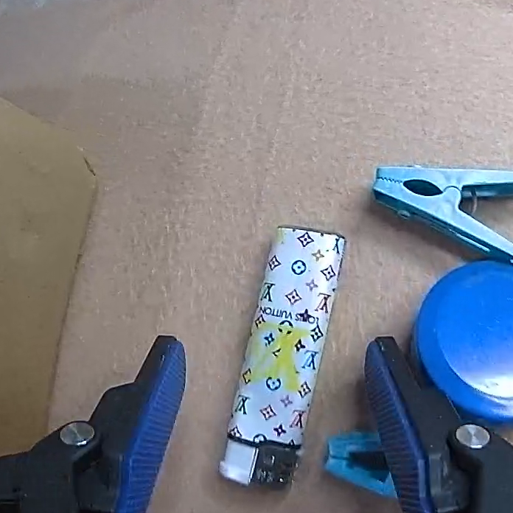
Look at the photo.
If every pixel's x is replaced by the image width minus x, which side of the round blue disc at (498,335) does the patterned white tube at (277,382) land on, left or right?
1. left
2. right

2

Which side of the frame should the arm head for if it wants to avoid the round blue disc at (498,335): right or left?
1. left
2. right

1

